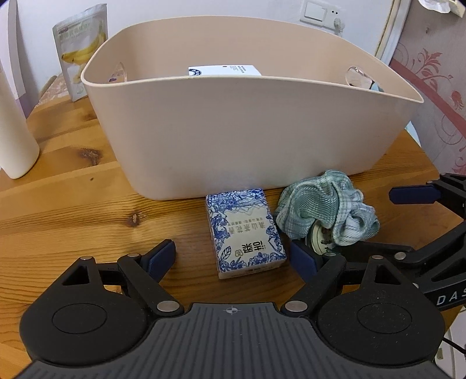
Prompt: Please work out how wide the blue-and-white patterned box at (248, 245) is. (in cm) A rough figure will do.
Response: The blue-and-white patterned box at (248, 245): about 5 cm.

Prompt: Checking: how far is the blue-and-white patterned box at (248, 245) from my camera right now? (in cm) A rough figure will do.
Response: The blue-and-white patterned box at (248, 245) sits about 14 cm away.

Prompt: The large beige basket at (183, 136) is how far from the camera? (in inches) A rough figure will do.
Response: Close to 5 in.

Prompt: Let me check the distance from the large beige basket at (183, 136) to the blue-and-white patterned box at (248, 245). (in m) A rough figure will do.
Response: Roughly 0.08 m.

